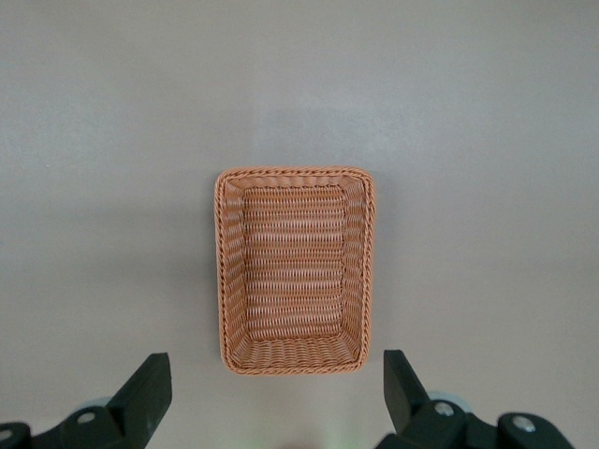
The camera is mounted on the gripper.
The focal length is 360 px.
- Before I pick it up, is the basket wider than 18 centimeters? Answer yes or no.
- Yes.
- Where in the image do you see a can, and how far from the camera (in centimeters)?
- I don't see the can anywhere in the frame.
